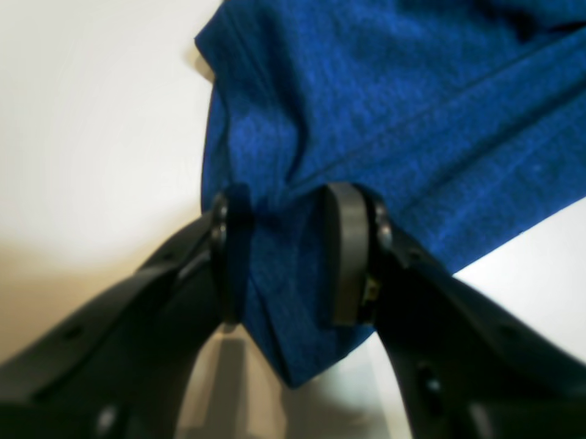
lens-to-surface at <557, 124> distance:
13 cm
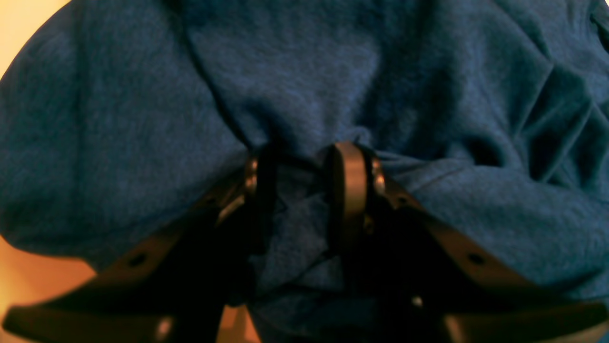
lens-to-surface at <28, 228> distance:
9 cm
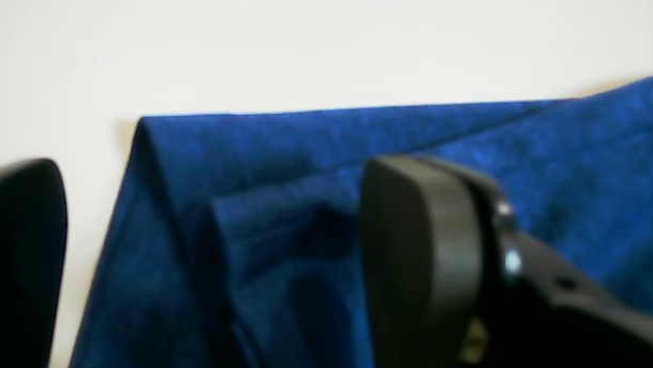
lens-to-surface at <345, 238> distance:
13 cm
